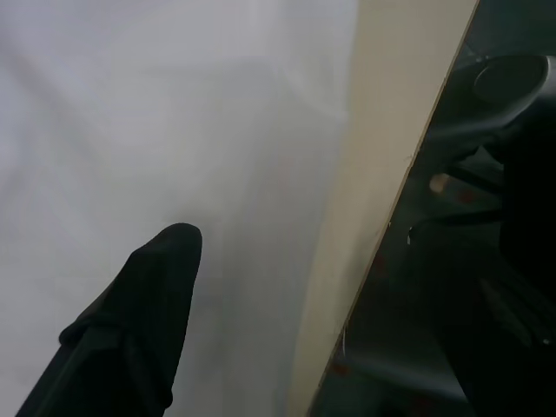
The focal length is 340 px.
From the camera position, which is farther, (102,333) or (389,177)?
(389,177)

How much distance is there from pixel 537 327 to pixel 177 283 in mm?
71

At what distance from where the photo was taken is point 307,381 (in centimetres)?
12.7

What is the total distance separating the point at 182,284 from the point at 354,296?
7.9 centimetres

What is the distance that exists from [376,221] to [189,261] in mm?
83

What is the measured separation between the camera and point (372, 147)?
0.481ft

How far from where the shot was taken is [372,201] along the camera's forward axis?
0.467 feet

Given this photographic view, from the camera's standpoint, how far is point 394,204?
0.144 meters

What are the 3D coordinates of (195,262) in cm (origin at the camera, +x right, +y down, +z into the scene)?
(-2.2, 1.4, 9.3)

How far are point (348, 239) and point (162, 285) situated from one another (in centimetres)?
8.8

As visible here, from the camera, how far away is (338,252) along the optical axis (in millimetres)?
141

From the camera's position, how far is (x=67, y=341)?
0.200ft

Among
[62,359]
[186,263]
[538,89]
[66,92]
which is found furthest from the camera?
[538,89]

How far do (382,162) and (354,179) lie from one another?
0.54 inches

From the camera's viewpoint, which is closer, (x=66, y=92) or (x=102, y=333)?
(x=102, y=333)

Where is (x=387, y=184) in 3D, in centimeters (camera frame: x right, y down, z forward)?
(4.6, -1.1, 14.3)

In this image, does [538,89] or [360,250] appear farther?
[538,89]

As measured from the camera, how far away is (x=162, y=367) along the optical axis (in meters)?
0.067

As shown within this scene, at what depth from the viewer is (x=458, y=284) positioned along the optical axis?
0.072 meters

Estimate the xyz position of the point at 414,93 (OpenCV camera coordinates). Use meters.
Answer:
(0.060, -0.052, 0.148)

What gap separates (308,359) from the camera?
0.423 ft

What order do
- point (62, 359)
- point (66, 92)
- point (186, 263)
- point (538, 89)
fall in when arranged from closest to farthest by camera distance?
point (62, 359), point (186, 263), point (66, 92), point (538, 89)

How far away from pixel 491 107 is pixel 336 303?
0.275 metres
